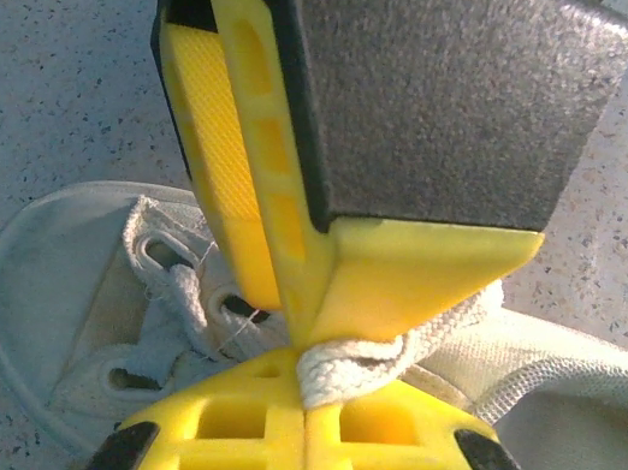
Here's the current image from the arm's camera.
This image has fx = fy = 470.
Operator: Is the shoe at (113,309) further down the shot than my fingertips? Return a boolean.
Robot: False
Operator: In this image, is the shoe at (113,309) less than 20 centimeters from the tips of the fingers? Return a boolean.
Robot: True
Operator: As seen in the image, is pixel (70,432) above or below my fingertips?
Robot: Below
